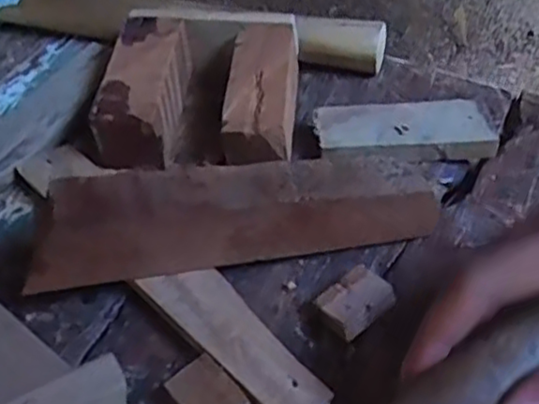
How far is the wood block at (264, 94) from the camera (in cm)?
38.6
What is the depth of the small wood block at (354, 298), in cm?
31.3
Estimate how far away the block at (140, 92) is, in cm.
38.8
